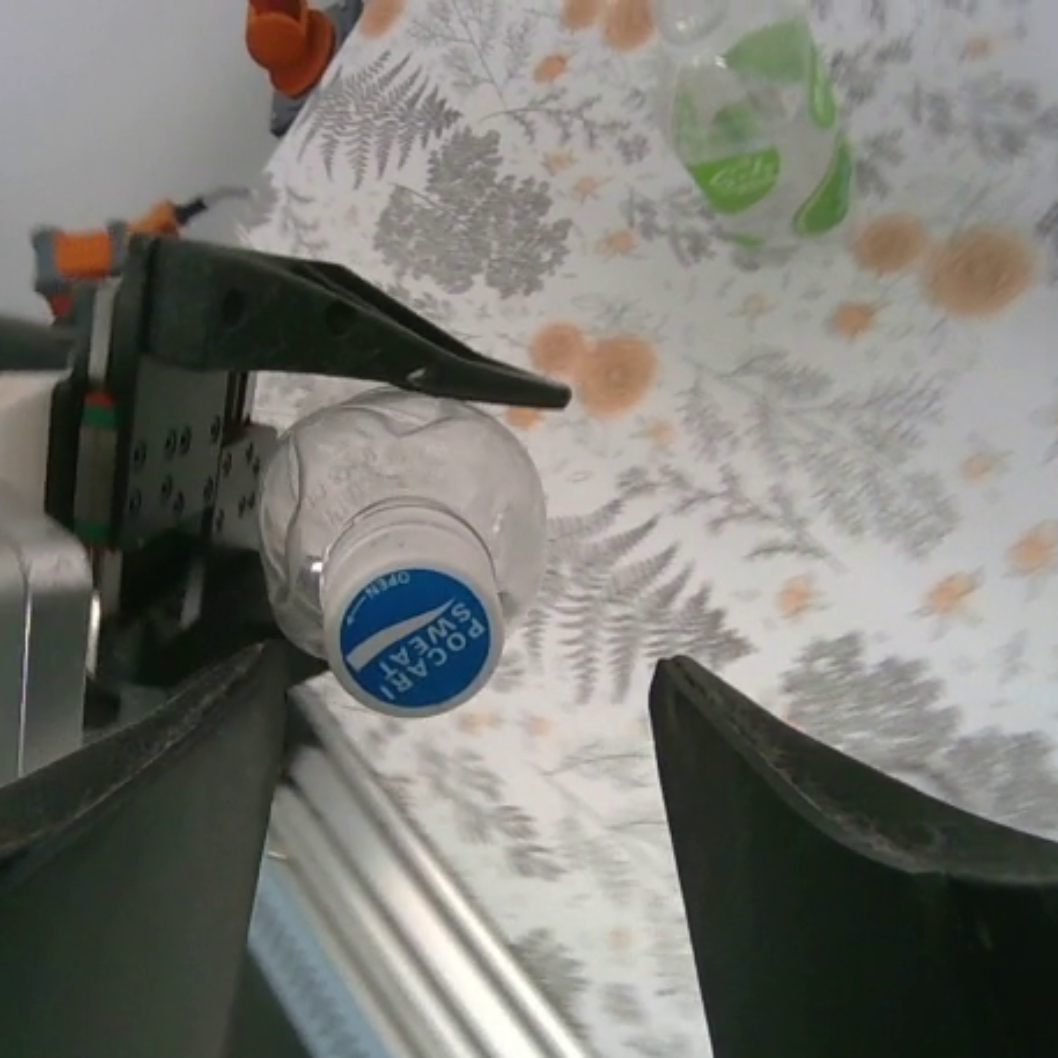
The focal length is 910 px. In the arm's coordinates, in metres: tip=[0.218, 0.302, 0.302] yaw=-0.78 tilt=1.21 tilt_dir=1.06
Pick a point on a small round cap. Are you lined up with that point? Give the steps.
Small round cap: pixel (413, 635)
Going straight down, the gripper lands at: (466, 669)
Error right in the image ≈ -0.003 m
Error up in the image ≈ 0.004 m
Image right, in the arm's axes = (cos(yaw), sin(yaw)) = (cos(-0.78), sin(-0.78)) = (0.711, -0.703)
Image up, in the arm's axes = (-sin(yaw), cos(yaw)) = (0.703, 0.711)
Move = error right × image right + error up × image up = -0.003 × (0.711, -0.703) + 0.004 × (0.703, 0.711) = (0.001, 0.005) m
Goal = tip + move = (0.218, 0.302) + (0.001, 0.005) = (0.219, 0.307) m
Distance to move = √(0.001² + 0.005²) = 0.005 m
Lined up (within 0.02 m)? 0.005 < 0.02, so yes
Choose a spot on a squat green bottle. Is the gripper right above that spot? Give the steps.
Squat green bottle: pixel (758, 130)
Going straight down, the gripper lands at: (466, 669)
Error right in the image ≈ 0.003 m
Error up in the image ≈ 0.231 m
Image right, in the arm's axes = (cos(yaw), sin(yaw)) = (cos(-0.78), sin(-0.78)) = (0.711, -0.703)
Image up, in the arm's axes = (-sin(yaw), cos(yaw)) = (0.703, 0.711)
Move = error right × image right + error up × image up = 0.003 × (0.711, -0.703) + 0.231 × (0.703, 0.711) = (0.165, 0.162) m
Goal = tip + move = (0.218, 0.302) + (0.165, 0.162) = (0.383, 0.464) m
Distance to move = √(0.165² + 0.162²) = 0.231 m
Lined up (within 0.02 m)? 0.231 ≥ 0.02, so no
